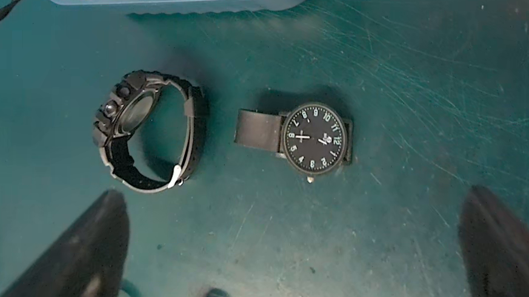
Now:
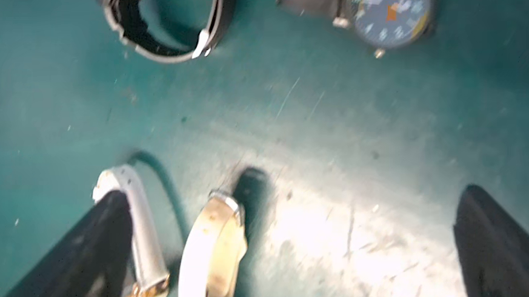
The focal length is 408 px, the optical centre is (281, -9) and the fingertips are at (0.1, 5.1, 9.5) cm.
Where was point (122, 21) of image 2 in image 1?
[113, 158]
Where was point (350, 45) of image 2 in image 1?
[290, 174]
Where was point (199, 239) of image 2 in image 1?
out of view
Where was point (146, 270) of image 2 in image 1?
out of view
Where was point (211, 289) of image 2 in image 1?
out of view
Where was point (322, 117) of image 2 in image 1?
[270, 238]
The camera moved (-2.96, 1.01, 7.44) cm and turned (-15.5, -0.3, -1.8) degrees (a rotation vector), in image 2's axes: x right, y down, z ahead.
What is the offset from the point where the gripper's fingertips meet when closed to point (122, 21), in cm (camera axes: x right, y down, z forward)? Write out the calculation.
In image 1: (113, 158)
Lens distortion: small, but non-square pixels can throw off triangulation
Depth ≈ 22.6 cm
Right of the camera = (x - centre x) * depth / focal length = (122 - 281) * 22.6 / 408 = -8.8 cm
Down from the camera = (y - centre y) * depth / focal length = (21 - (-9)) * 22.6 / 408 = 1.7 cm
Offset = (right, down, depth) - fingertips = (-8.8, 1.7, 22.6) - (0.1, 5.1, 9.5) = (-8.9, -3.4, 13.1) cm
If I closed now, would that point be between the fingertips? no
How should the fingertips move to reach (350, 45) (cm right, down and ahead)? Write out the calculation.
In image 1: (290, 174)
Lens distortion: small
With the camera's turn undone = (290, 174) rotated by (15.5, 0.3, 1.8) degrees = (288, 53)
Disparity in x = 288 - 350 = -62 px
Pixels from centre = 288 - 281 = 7 px
Depth = (focal length * move right - pixels from centre * move ahead) / disparity = (408 * (-2.96) - 7 * 7.44) / (-62) = (-1207.68 - 52.08) / (-62) = -1259.76 / (-62) = 20.3 cm
Right of the camera ≈ 3.4 cm
Down from the camera ≈ 2.5 cm
Offset = (right, down, depth) - fingertips = (3.4, 2.5, 20.3) - (0.1, 5.1, 9.5) = (3.3, -2.6, 10.8) cm
If I closed now, would that point be between the fingertips? no
